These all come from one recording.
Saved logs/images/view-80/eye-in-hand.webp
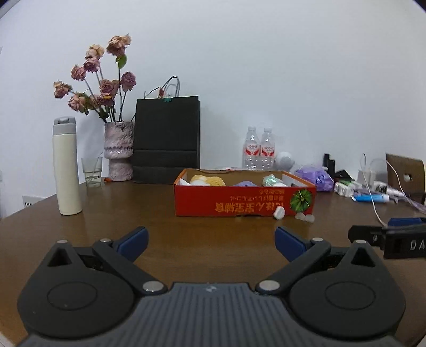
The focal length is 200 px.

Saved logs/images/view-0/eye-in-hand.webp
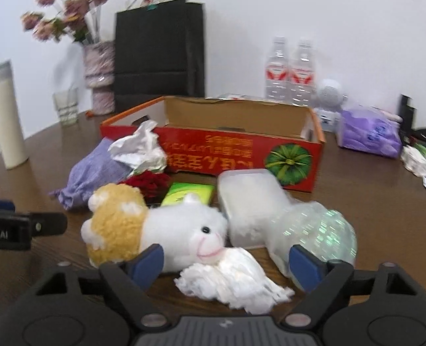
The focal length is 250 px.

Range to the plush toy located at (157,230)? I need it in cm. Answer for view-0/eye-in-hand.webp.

17.6 centimetres

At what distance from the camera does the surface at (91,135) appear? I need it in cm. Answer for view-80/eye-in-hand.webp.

82.1 centimetres

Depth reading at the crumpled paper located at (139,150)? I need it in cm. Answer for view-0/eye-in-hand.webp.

30.8 centimetres

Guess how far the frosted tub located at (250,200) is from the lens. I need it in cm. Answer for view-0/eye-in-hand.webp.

22.9 centimetres

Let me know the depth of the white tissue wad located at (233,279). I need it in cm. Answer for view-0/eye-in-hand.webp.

15.4 centimetres

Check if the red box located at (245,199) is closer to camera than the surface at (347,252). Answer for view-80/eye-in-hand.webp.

No

